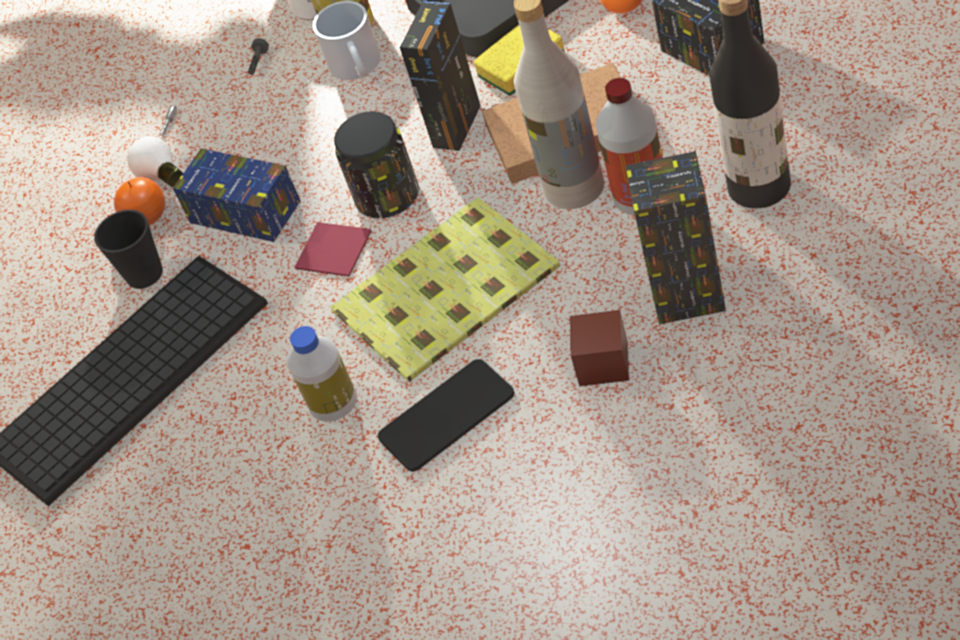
Prompt: Between the box at pixel (676, 237) and point (499, 1), what's closest to the camera? Tell me briefly.
Response: The box at pixel (676, 237).

Prompt: Please compute the straight-line distance between point (77, 425) and the bottle at pixel (320, 375). Measure in feet. Roughly is fine. Tell me briefly.
Response: About 1 foot apart.

Prompt: Tell which is farther away: point (586, 22) or point (317, 394). Tell me briefly.
Response: point (586, 22)

Prompt: From where this photo was taken, how far away is point (705, 110)? Measure in feet. Roughly is fine. Answer in a sentence.
Response: It's 7 feet away.

Prompt: Is the tile at pixel (333, 249) less than 5 feet from the camera? Return a boolean.
Response: False

Prompt: what depth is the bottle at pixel (320, 375) at
Measure in feet. Roughly is fine. Tell me briefly.
Response: Roughly 7 feet.

